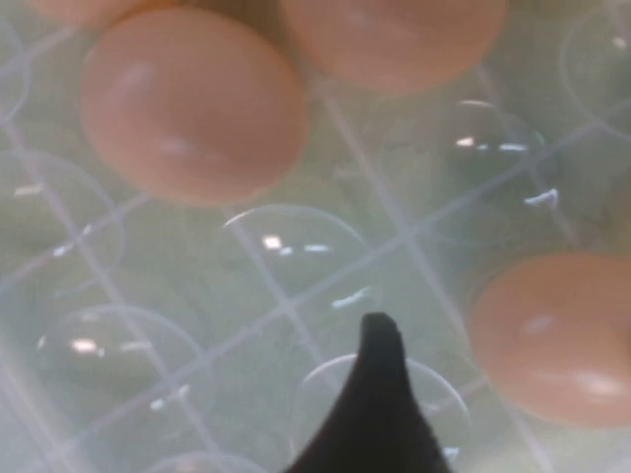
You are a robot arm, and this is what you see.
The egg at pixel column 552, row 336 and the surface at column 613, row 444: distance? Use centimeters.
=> 6.1cm
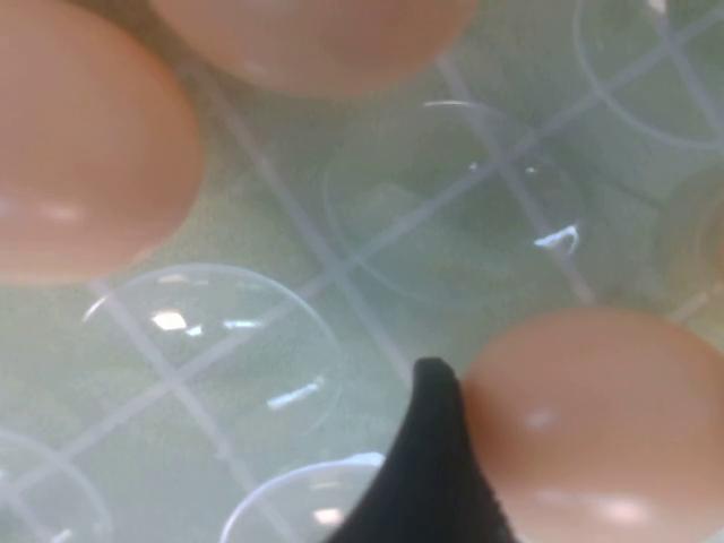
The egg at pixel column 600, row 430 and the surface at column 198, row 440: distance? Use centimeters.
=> 8.1cm
